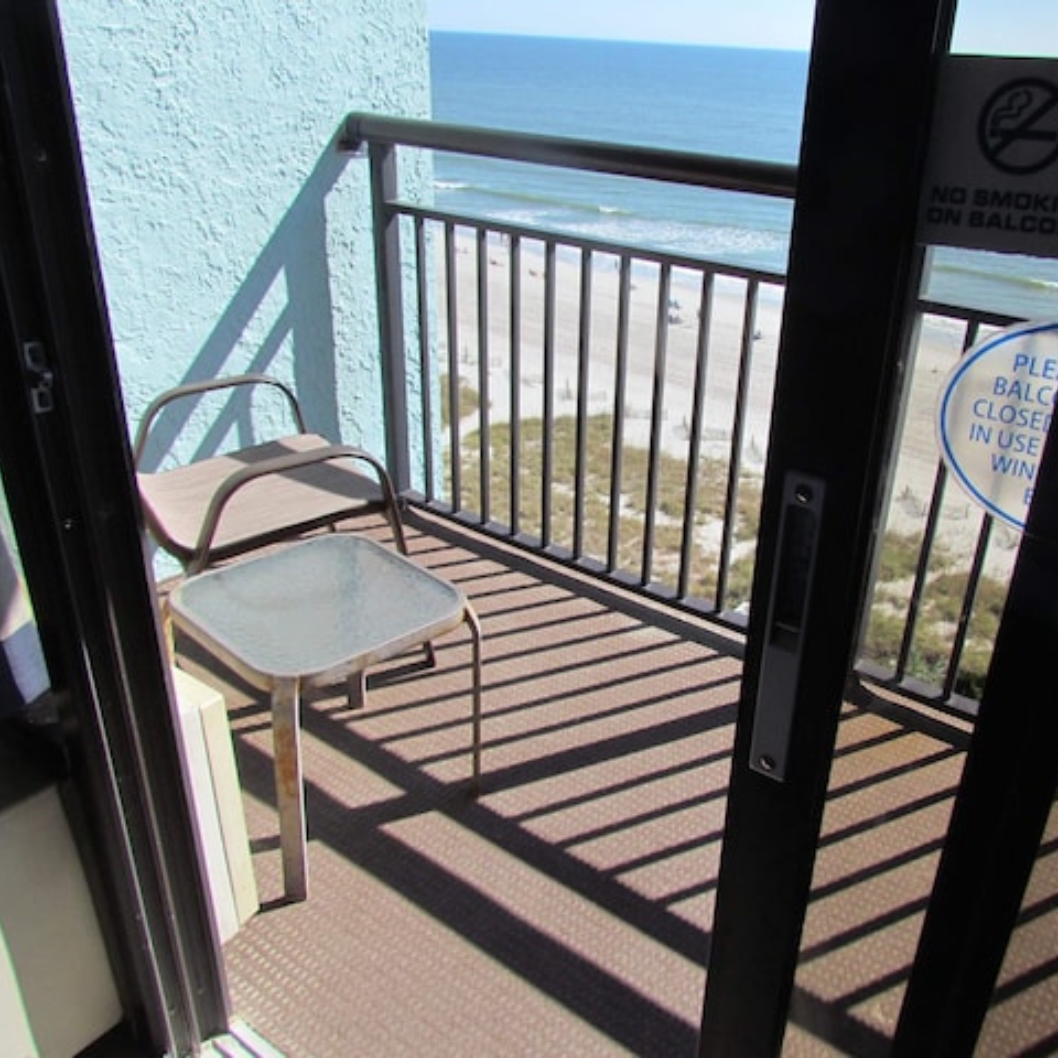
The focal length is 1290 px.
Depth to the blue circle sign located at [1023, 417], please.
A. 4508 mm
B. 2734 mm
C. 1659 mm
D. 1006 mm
D.
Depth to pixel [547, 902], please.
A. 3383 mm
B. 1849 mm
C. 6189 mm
B.
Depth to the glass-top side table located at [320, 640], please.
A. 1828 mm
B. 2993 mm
A.
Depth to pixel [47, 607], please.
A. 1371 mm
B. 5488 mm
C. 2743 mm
A.
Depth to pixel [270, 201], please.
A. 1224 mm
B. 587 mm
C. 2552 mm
C.
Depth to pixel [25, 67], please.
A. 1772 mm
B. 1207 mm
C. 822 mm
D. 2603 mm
B.
